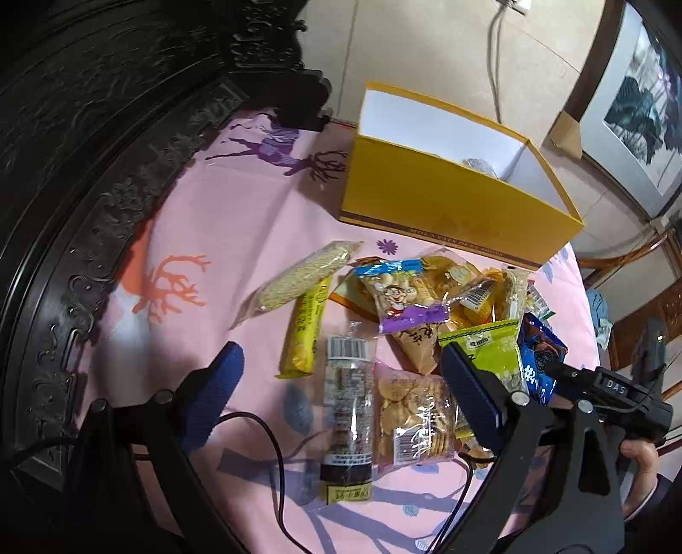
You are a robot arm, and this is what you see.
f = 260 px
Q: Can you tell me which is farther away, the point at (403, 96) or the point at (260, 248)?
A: the point at (403, 96)
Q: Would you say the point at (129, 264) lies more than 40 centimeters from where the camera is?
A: no
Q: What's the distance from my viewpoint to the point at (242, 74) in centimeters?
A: 34.1 centimeters
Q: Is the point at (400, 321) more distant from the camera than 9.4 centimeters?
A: yes
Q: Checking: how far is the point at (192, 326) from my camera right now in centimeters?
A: 21.7 centimeters
